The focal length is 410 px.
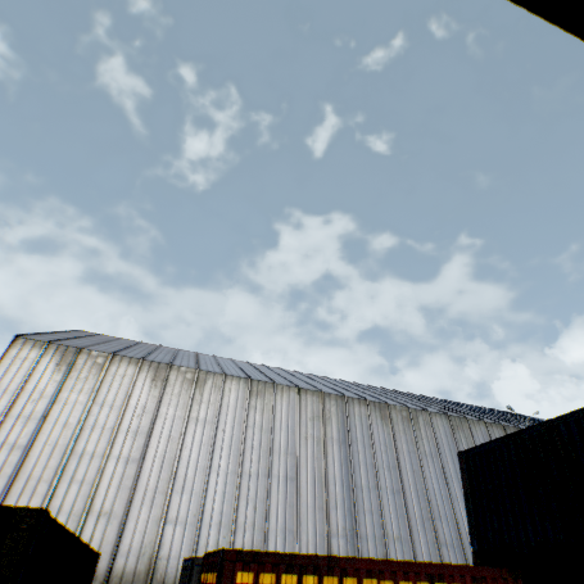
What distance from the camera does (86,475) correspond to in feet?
59.7

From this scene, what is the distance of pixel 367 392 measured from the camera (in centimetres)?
3093

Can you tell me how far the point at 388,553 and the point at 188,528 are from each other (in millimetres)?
9083

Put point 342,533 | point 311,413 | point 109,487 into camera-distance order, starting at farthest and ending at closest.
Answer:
point 311,413 > point 342,533 > point 109,487

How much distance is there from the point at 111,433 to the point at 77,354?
4.58 m

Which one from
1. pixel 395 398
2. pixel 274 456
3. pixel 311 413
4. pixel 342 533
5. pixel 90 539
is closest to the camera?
pixel 90 539

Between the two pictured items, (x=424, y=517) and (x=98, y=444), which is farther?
(x=424, y=517)

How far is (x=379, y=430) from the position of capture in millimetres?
23913

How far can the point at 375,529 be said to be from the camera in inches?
790

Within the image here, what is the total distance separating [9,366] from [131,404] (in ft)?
18.6

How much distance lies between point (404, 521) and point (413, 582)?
12.9 meters

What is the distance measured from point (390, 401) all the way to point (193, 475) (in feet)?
44.8

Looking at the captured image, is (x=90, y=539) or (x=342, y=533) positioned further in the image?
(x=342, y=533)

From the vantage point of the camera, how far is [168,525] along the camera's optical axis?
17.8 metres

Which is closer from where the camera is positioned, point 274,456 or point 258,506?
point 258,506

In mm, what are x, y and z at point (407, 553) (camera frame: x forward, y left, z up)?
(19717, -5517, -12265)

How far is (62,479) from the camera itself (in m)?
17.9

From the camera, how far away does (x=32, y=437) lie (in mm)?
18602

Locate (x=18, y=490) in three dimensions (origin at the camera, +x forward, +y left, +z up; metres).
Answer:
(17.22, 10.30, -7.54)

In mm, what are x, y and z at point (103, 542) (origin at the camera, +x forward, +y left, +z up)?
(16855, 6993, -9393)

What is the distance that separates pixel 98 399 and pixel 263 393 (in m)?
8.04

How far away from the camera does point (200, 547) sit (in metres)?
17.6

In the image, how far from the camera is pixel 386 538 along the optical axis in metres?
19.8
